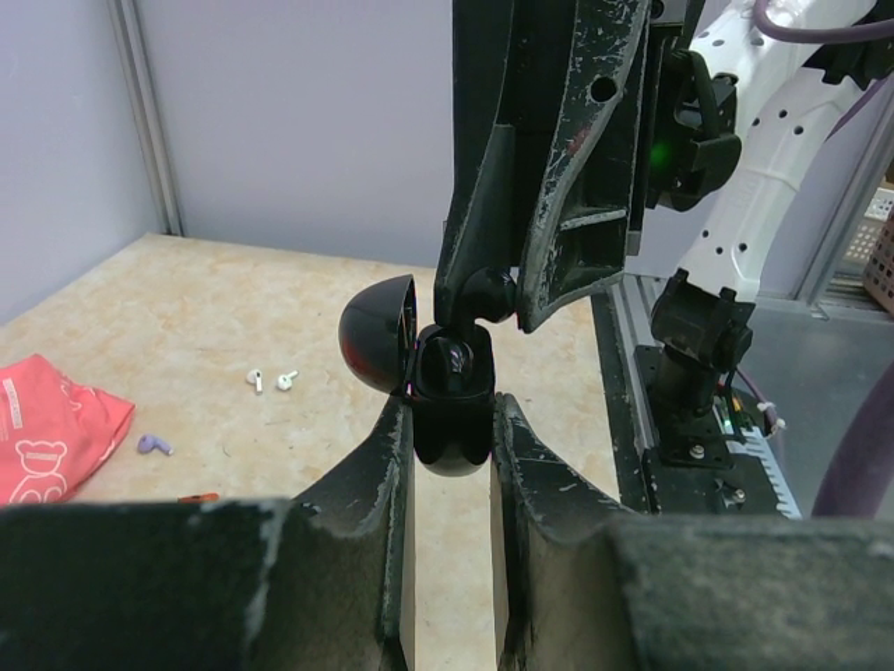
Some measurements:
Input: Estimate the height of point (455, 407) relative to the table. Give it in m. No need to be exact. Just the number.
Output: 0.30
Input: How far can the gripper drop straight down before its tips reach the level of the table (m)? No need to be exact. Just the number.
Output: 0.28
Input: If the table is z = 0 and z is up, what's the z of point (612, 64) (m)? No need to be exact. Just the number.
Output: 0.36
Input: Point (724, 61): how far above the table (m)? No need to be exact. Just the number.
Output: 0.35
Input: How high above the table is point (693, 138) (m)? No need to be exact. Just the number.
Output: 0.32
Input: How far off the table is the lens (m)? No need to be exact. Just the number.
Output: 0.38
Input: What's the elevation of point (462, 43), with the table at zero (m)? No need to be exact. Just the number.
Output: 0.36
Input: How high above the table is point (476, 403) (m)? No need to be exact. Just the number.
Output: 0.30
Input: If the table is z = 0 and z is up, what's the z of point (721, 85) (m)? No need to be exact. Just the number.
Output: 0.34
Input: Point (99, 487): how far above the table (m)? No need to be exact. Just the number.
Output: 0.00
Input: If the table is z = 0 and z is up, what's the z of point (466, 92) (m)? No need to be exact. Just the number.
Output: 0.35
